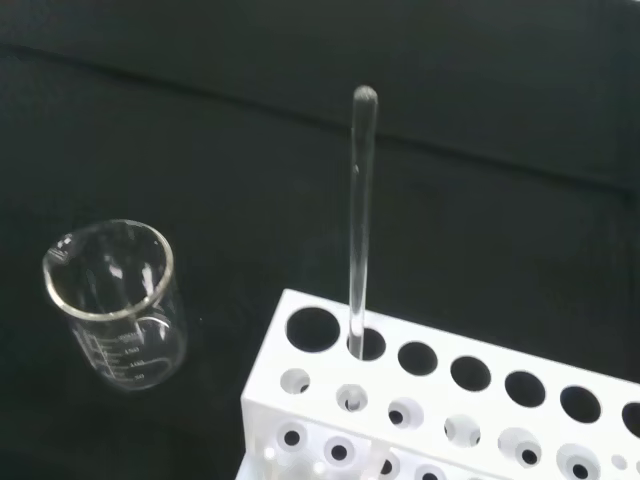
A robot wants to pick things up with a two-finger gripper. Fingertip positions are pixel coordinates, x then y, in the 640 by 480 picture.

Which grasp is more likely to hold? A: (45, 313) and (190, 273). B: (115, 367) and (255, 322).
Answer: A

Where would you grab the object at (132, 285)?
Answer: [[40, 321], [193, 266]]

